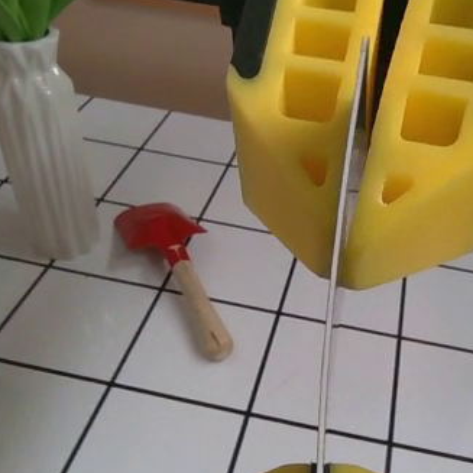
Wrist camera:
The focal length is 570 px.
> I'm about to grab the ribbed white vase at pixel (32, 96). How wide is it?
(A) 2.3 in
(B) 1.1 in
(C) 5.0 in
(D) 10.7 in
A
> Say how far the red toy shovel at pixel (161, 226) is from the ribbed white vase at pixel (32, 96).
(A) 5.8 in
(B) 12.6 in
A
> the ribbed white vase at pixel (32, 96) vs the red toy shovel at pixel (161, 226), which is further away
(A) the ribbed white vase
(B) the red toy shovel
B
